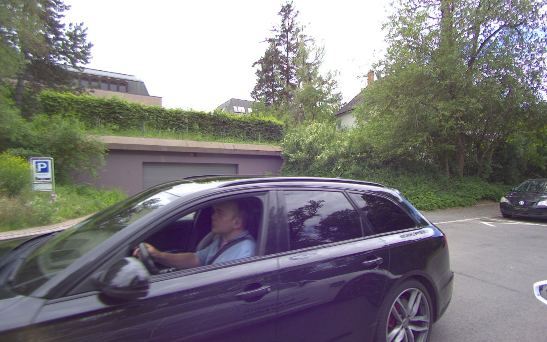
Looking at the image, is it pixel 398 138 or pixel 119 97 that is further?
pixel 119 97

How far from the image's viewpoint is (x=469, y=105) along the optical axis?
11.7 m

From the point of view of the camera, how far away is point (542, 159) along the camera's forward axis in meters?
17.3

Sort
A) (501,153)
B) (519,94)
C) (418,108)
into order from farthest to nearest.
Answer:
(501,153)
(418,108)
(519,94)

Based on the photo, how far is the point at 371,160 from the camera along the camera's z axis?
46.0 ft

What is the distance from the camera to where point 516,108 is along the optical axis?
12915 mm

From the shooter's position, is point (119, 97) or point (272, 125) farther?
point (272, 125)

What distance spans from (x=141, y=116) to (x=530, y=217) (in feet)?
61.4

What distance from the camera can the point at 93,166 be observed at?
11.4 m

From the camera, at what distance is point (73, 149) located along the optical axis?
10.7 metres

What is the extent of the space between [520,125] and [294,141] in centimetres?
1227

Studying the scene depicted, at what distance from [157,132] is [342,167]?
10539 millimetres

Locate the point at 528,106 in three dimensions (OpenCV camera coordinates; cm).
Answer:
(1336, -338, 1482)

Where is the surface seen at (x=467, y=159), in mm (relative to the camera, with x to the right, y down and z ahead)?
(10014, -700, 14643)

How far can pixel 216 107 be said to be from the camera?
61.4ft

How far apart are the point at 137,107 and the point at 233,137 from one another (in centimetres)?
603

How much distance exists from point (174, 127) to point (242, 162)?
15.5 ft

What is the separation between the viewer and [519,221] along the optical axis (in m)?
9.03

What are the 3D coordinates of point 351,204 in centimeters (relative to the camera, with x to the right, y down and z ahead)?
(60, 24, 222)

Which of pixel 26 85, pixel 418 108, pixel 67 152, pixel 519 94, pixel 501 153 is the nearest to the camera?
pixel 67 152

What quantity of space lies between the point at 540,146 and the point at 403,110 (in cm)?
1093

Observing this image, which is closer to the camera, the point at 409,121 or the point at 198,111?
the point at 409,121

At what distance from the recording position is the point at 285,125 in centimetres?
2261
